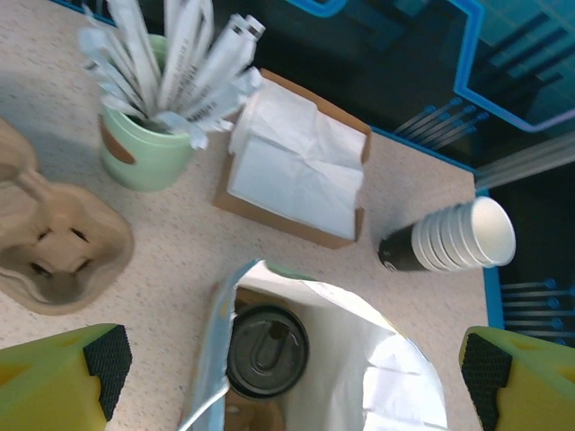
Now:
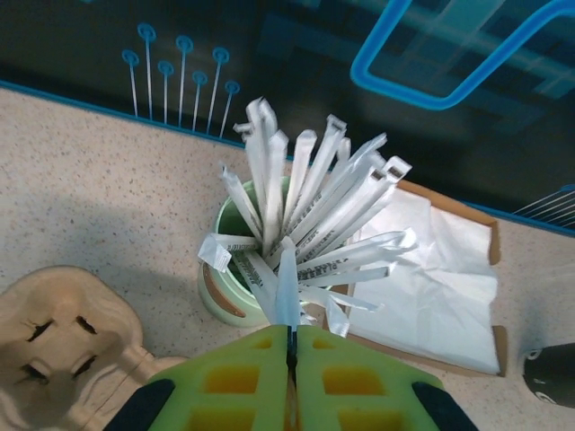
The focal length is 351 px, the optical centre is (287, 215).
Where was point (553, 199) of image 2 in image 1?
[421, 121]
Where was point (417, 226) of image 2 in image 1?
[302, 123]
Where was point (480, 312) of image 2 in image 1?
[346, 197]
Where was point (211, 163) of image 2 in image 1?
hidden
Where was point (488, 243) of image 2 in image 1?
[362, 147]
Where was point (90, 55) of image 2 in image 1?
out of view
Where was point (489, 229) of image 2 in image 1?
[364, 136]
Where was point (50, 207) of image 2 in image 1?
out of view
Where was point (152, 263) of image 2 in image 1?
[53, 128]
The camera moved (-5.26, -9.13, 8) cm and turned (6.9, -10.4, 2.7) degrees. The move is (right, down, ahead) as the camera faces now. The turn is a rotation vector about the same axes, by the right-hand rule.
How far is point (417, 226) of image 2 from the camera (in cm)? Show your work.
Match in image 1: (302, 123)
Lens distortion: small
Corrected for the turn = (302, 123) rotated by (-6.9, 10.4, -2.7) degrees = (363, 163)
Parallax in y = 163 − 226 = -63 px
Pixels from centre = 163 − 215 = -52 px
Depth = (focal length × move down − pixels from centre × move ahead) / parallax = (351 × (-9.13) − (-52) × 8) / (-63) = (-3204.63 − (-416)) / (-63) = -2788.63 / (-63) = 44.3 cm
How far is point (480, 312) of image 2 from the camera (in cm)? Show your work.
Match in image 1: (346, 197)
Lens distortion: small
Corrected for the turn = (346, 197) rotated by (-6.9, 10.4, -2.7) degrees = (414, 235)
Parallax in y = 235 − 312 = -77 px
Pixels from centre = 235 − 215 = 20 px
Depth = (focal length × move down − pixels from centre × move ahead) / parallax = (351 × (-9.13) − 20 × 8) / (-77) = (-3204.63 − 160) / (-77) = -3364.63 / (-77) = 43.7 cm
